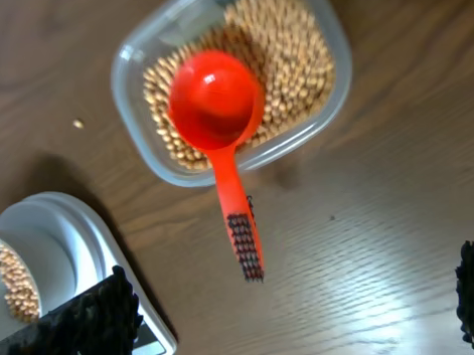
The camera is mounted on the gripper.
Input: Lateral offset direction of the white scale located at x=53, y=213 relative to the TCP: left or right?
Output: Left.
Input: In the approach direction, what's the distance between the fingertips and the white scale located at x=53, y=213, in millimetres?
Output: 200 mm in the pointing direction.
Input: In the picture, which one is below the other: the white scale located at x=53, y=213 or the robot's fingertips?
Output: The robot's fingertips appear below the white scale located at x=53, y=213 in the picture.
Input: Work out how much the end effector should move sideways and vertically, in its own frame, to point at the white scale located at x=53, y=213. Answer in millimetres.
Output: Move 229 mm to the left and 98 mm down.
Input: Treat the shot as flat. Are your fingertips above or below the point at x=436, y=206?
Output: In the shot, the fingertips are below the point at x=436, y=206.
